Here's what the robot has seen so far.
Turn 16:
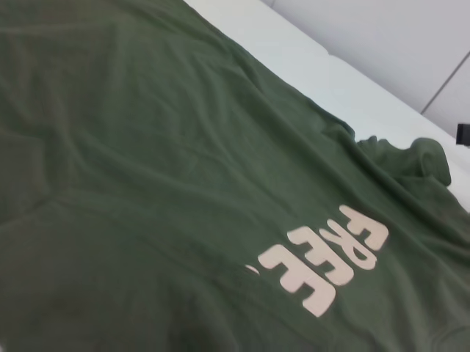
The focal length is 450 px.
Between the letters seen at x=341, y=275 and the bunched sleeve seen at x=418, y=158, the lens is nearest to the letters.
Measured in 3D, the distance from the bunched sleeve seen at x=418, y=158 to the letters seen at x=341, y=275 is 10 inches.
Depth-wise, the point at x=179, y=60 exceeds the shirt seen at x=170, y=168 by 7 inches.
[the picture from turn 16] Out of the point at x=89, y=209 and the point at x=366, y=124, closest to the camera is the point at x=89, y=209.
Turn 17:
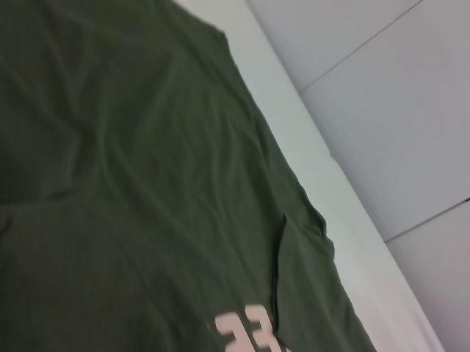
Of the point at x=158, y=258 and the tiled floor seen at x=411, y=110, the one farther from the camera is the tiled floor seen at x=411, y=110.
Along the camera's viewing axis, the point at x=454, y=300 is 33 inches out.
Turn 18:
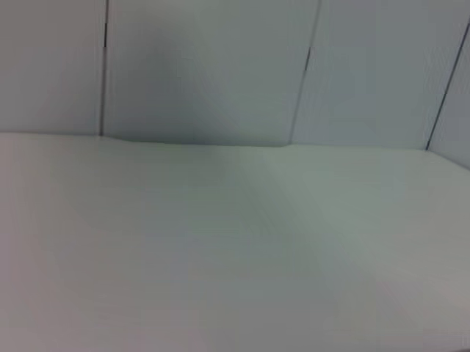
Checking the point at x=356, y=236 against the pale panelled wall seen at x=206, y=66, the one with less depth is the point at x=356, y=236.
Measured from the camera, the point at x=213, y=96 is 34 inches away.
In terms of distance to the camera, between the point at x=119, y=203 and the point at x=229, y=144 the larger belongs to the point at x=229, y=144.
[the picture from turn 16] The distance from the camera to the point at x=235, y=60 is 23 inches.
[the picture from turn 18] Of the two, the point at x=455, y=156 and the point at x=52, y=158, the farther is the point at x=455, y=156.
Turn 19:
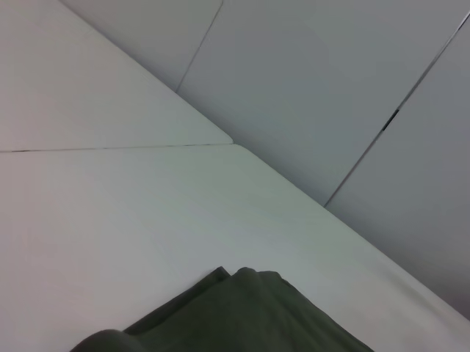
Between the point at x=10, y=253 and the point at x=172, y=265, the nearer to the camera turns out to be the point at x=10, y=253.
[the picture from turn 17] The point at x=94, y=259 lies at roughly 10 inches from the camera.
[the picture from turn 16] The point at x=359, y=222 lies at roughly 15 inches from the camera.
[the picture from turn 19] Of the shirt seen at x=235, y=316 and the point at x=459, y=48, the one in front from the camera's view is the shirt seen at x=235, y=316.
